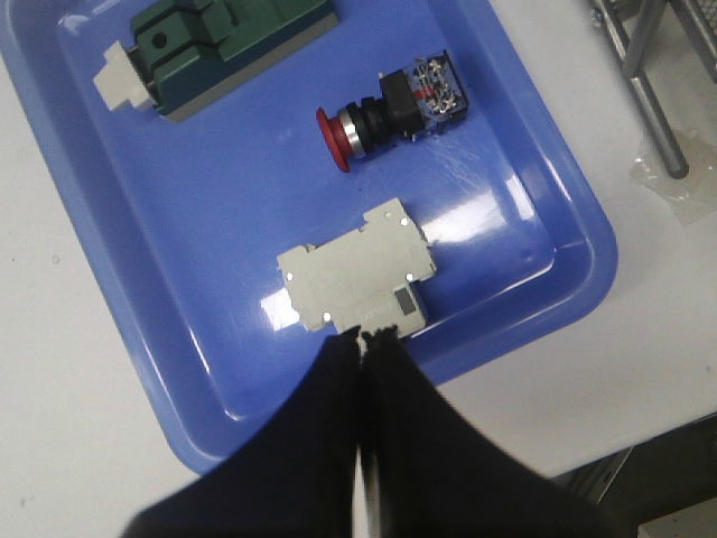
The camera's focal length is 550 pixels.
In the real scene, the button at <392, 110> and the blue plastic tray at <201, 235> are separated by 14.3 centimeters, point to point.
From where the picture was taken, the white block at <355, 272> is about 28.6 centimeters away.
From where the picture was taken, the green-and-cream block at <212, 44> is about 30.1 centimeters away.
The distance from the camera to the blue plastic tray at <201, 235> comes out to 34.0 centimeters.
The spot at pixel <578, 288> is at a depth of 27.4 centimeters.
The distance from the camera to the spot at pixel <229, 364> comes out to 33.4 centimeters.
